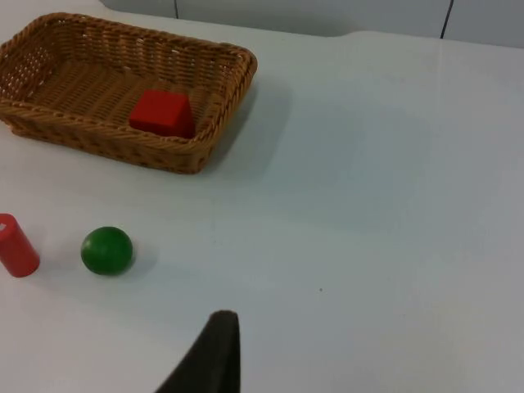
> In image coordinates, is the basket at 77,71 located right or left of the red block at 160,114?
left
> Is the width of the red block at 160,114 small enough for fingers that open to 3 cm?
no
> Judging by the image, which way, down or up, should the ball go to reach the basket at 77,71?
up
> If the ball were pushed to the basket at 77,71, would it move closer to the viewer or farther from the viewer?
farther
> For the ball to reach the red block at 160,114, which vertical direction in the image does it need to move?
up
